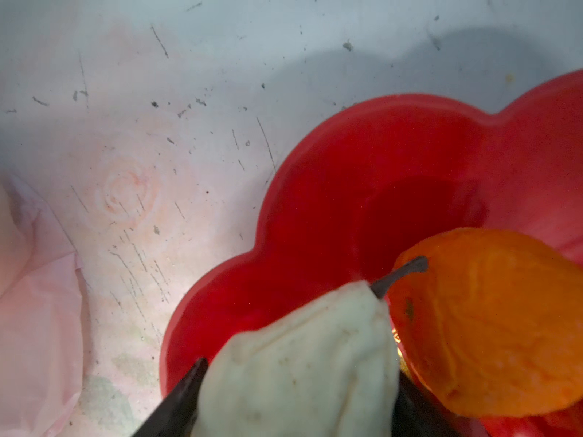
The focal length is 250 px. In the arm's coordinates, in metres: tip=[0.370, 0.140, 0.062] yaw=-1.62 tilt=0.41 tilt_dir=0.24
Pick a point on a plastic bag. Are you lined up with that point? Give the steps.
Plastic bag: pixel (7, 296)
Where the gripper would land: (286, 369)
Offset right in the image ≈ -0.186 m
Offset up in the image ≈ 0.006 m
Image right, in the arm's axes = (cos(yaw), sin(yaw)) = (cos(-1.62), sin(-1.62)) = (-0.049, -0.999)
Image up, in the arm's axes = (-sin(yaw), cos(yaw)) = (0.999, -0.049)
Move = offset right · image right + offset up · image up = -0.186 · (-0.049, -0.999) + 0.006 · (0.999, -0.049) = (0.015, 0.186) m
New position = tip + move = (0.370, 0.140) + (0.015, 0.186) = (0.385, 0.326) m
Distance to move = √(0.015² + 0.186²) = 0.187 m
Lined up (within 0.02 m)? 0.187 ≥ 0.02, so no
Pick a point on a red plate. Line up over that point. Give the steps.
Red plate: pixel (413, 166)
Where the gripper would land: (286, 369)
Offset right in the image ≈ 0.049 m
Offset up in the image ≈ 0.073 m
Image right, in the arm's axes = (cos(yaw), sin(yaw)) = (cos(-1.62), sin(-1.62)) = (-0.049, -0.999)
Image up, in the arm's axes = (-sin(yaw), cos(yaw)) = (0.999, -0.049)
Move = offset right · image right + offset up · image up = 0.049 · (-0.049, -0.999) + 0.073 · (0.999, -0.049) = (0.071, -0.053) m
New position = tip + move = (0.370, 0.140) + (0.071, -0.053) = (0.441, 0.087) m
Distance to move = √(0.071² + (-0.053)²) = 0.089 m
Lined up before moving (within 0.02 m)? 0.089 ≥ 0.02, so no
